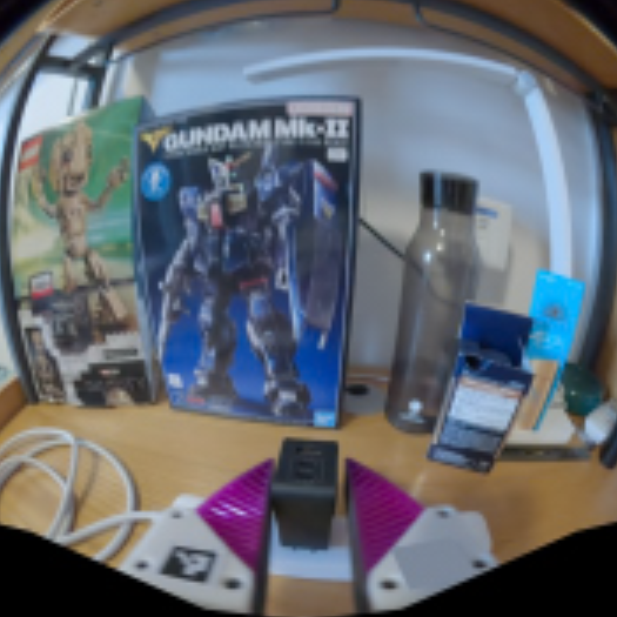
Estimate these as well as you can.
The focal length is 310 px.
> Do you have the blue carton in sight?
Yes.
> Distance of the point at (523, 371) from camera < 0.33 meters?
Yes.
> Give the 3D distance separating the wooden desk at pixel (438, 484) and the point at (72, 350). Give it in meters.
0.409
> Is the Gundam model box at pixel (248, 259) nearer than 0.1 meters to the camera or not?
No.
